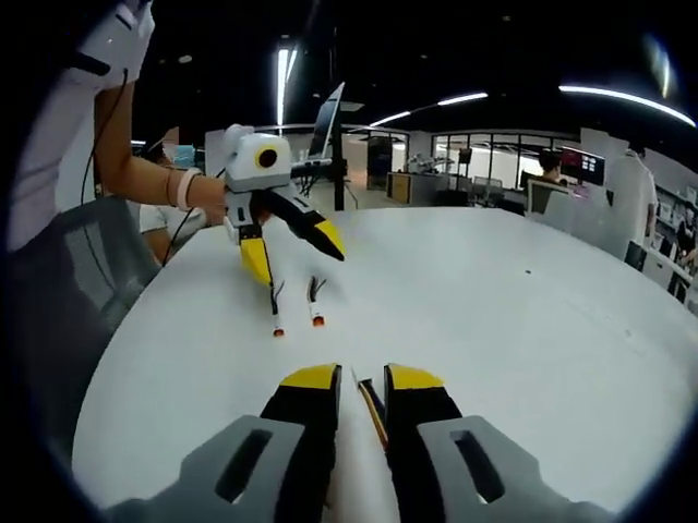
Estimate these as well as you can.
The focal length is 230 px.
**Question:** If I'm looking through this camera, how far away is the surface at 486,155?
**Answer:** 4761 millimeters

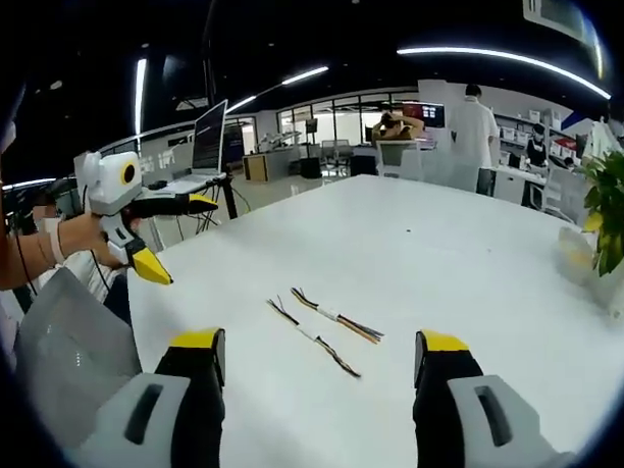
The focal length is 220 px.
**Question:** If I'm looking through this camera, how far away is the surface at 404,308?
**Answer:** 276 millimeters

